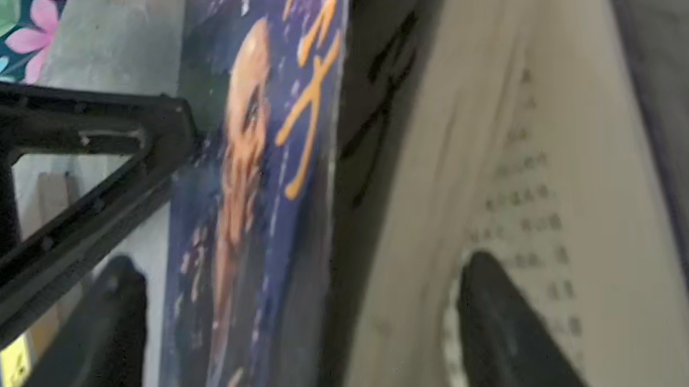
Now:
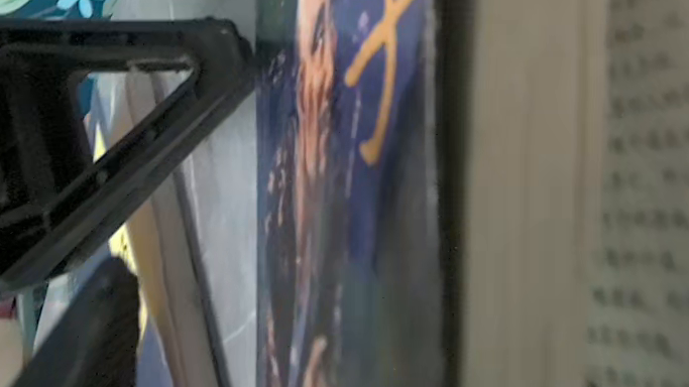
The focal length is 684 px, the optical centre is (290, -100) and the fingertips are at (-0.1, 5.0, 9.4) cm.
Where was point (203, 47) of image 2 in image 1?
[157, 123]
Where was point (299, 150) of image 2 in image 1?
[221, 223]
